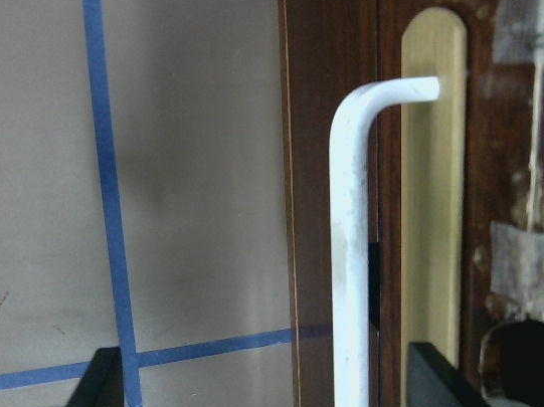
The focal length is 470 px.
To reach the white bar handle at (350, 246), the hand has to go right.
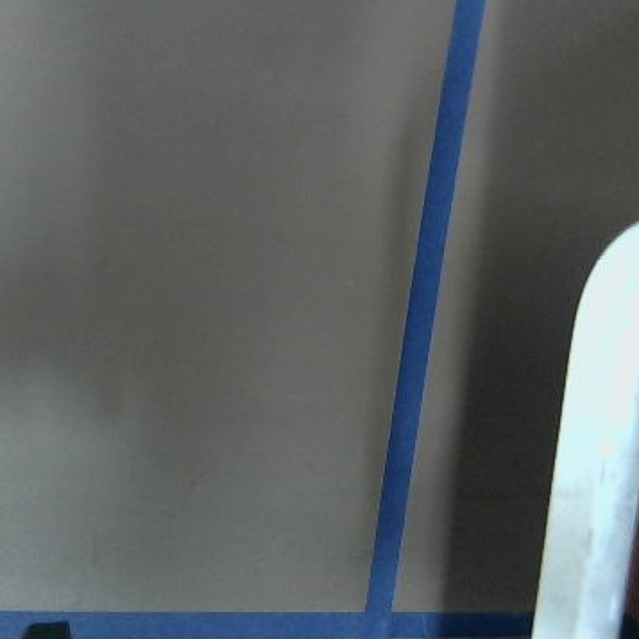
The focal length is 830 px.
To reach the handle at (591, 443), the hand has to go right.
